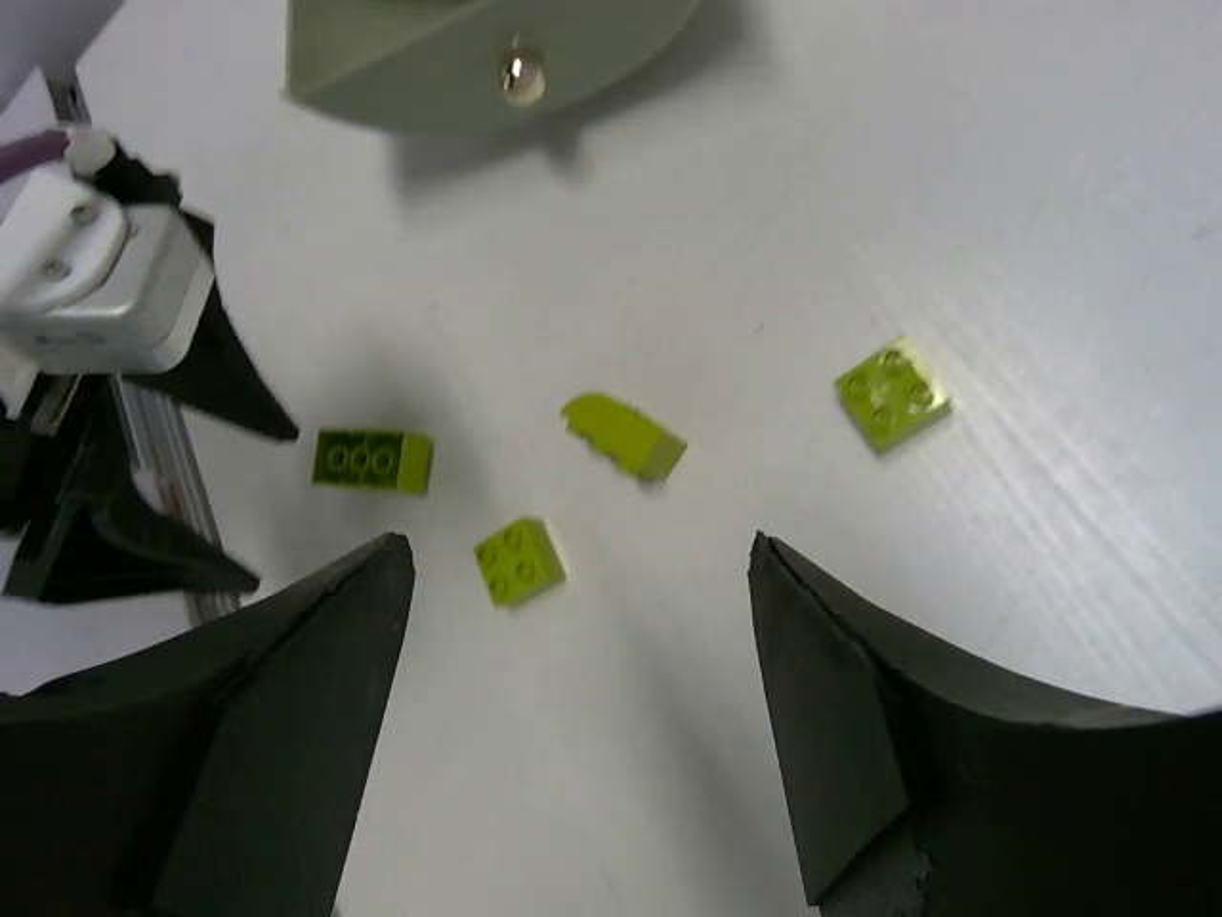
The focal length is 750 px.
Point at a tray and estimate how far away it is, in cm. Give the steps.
Position in the image: (401, 67)
Endpoints: (287, 68), (638, 68)
Apparent size = 638 − 287 = 351 px
Real size ≈ 16.5 cm
Depth = focal length × real size ÷ apparent size = 750 × 16.5 ÷ 351 = 35.3 cm
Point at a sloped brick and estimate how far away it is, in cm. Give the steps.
Position in the image: (625, 434)
Endpoints: (571, 400), (672, 469)
Apparent size = √((672 − 571)² + (469 − 400)²) = 122 px
Real size ≈ 5.4 cm
Depth = focal length × real size ÷ apparent size = 750 × 5.4 ÷ 122 = 33.2 cm
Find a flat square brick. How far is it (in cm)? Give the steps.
Position in the image: (892, 394)
Endpoints: (852, 423), (927, 373)
Apparent size = √((927 − 852)² + (423 − 373)²) = 90 px
Real size ≈ 3.2 cm
Depth = focal length × real size ÷ apparent size = 750 × 3.2 ÷ 90 = 26.7 cm
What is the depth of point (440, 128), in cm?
37.2
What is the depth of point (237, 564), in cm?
30.5
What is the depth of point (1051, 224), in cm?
28.3
